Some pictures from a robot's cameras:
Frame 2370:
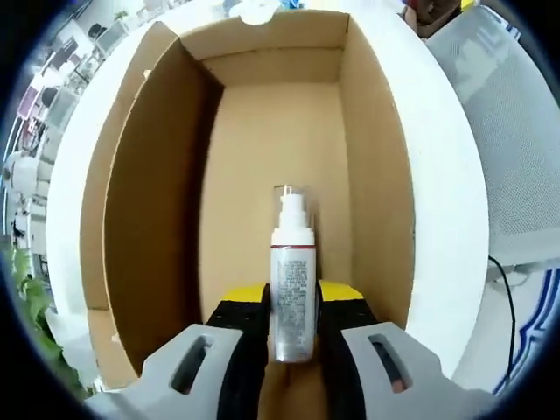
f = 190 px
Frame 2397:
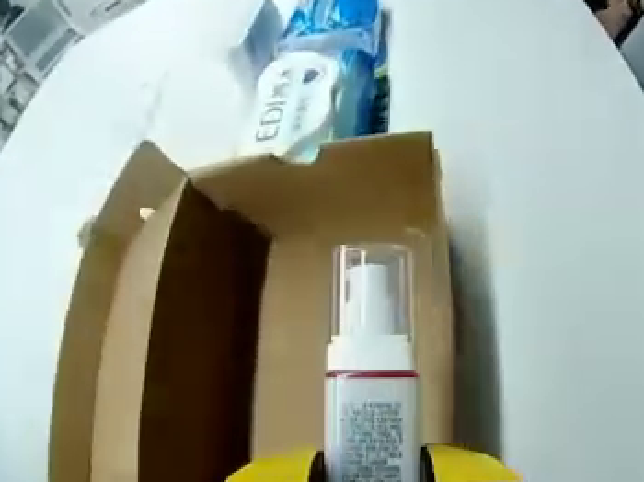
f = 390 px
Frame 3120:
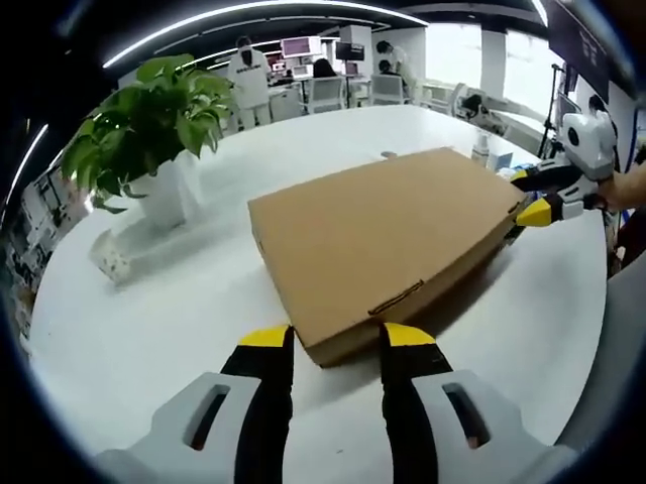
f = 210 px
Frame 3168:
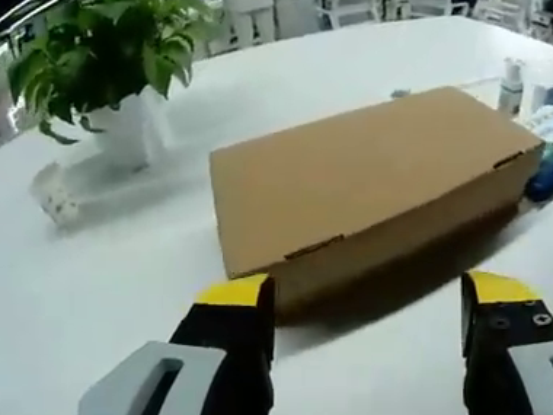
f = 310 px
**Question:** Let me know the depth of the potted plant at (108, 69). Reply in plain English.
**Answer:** Roughly 34.8 cm.

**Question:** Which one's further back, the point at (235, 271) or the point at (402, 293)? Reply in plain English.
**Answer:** The more distant is the point at (402, 293).

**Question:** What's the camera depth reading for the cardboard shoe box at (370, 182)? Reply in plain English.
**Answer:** Maybe 23.0 cm.

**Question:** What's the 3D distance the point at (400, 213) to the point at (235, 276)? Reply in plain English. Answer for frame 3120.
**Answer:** Around 20.6 cm, point to point.

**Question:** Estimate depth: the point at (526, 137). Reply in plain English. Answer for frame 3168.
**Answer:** Depth: 21.3 cm.

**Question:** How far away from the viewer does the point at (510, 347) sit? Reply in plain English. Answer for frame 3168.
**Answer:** Roughly 5.4 cm from the viewpoint.

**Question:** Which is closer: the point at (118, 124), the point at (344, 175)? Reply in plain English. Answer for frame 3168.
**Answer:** The point at (344, 175) is the nearer one.

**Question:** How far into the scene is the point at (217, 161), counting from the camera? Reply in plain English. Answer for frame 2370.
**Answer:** It's roughly 16.1 cm from the lens.

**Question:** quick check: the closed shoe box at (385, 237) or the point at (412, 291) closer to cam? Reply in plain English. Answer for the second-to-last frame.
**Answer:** The point at (412, 291) is closest.

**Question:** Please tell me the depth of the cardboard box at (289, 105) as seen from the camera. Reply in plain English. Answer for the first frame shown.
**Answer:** Roughly 16.6 cm from the viewpoint.

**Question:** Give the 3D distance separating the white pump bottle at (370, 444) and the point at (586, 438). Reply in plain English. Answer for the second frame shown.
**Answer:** The distance is about 17.6 cm.

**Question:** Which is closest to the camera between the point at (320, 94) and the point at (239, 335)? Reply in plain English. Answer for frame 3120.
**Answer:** The point at (239, 335).

